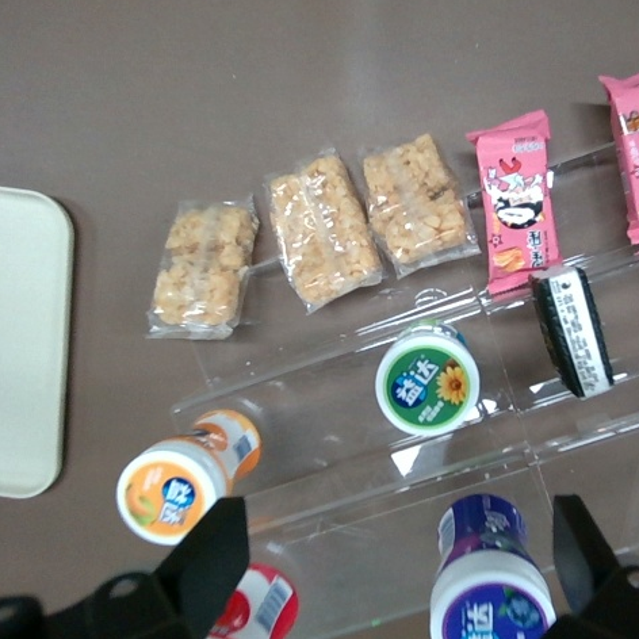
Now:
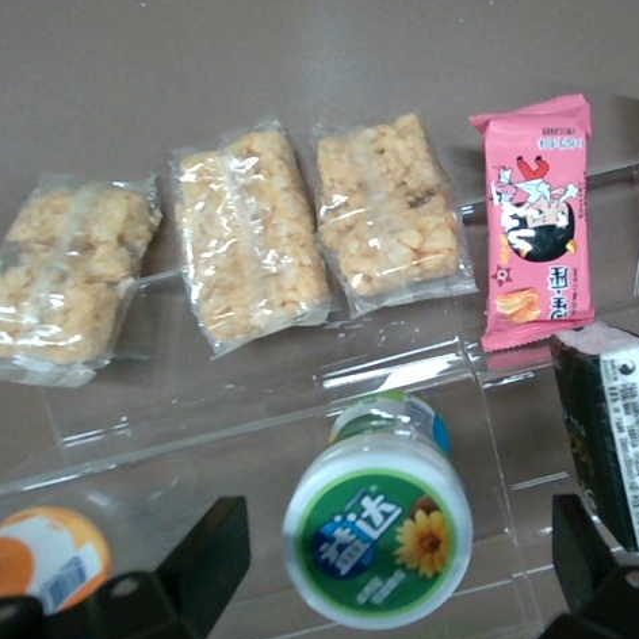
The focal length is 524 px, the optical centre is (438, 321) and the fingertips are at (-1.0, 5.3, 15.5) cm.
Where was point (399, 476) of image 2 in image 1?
[436, 348]
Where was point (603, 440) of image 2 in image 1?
[556, 329]
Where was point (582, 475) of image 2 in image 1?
[553, 360]
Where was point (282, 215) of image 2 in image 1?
[345, 214]
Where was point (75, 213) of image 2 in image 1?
[206, 225]
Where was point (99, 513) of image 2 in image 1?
[251, 414]
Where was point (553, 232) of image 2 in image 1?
[527, 207]
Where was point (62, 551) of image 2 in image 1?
[237, 431]
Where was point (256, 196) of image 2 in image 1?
[325, 202]
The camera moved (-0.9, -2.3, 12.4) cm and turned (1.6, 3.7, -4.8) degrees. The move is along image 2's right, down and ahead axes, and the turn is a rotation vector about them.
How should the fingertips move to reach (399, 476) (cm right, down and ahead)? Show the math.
Same point in image 1: (436, 348)
Lens distortion: small
With the camera's turn undone = (436, 348) rotated by (-1.6, -3.7, 4.8) degrees = (399, 361)
Parallax in y = 361 − 476 = -115 px
Pixels from centre = 361 − 321 = 40 px
Depth = (focal length × move down − pixels from centre × move ahead) ÷ parallax = (524 × (-2.3) − 40 × 12.4) ÷ (-115) = (-1205.2 − 496) ÷ (-115) = -1701.2 ÷ (-115) = 14.8 cm
Right of the camera = (x − centre x) × depth ÷ focal length = (399 − 438) × 14.8 ÷ 524 = -1.1 cm
Down from the camera = (y − centre y) × depth ÷ focal length = (476 − 321) × 14.8 ÷ 524 = 4.4 cm
Offset = (right, down, depth) − fingertips = (-1.1, 4.4, 14.8) − (-1.0, 5.3, 15.5) = (-0.1, -0.9, -0.7) cm
Would the fingertips close on that exact spot? yes
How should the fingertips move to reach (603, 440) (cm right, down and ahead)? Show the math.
Same point in image 1: (556, 329)
Lens distortion: small
With the camera's turn undone = (556, 329) rotated by (-1.6, -3.7, 4.8) degrees = (519, 352)
Parallax in y = 352 − 440 = -88 px
Pixels from centre = 352 − 321 = 31 px
Depth = (focal length × move down − pixels from centre × move ahead) ÷ parallax = (524 × (-2.3) − 31 × 12.4) ÷ (-88) = (-1205.2 − 384.4) ÷ (-88) = -1589.6 ÷ (-88) = 18.1 cm
Right of the camera = (x − centre x) × depth ÷ focal length = (603 − 438) × 18.1 ÷ 524 = 5.7 cm
Down from the camera = (y − centre y) × depth ÷ focal length = (440 − 321) × 18.1 ÷ 524 = 4.1 cm
Offset = (right, down, depth) − fingertips = (5.7, 4.1, 18.1) − (-1.0, 5.3, 15.5) = (6.7, -1.2, 2.6) cm
Would the fingertips close on that exact spot? no
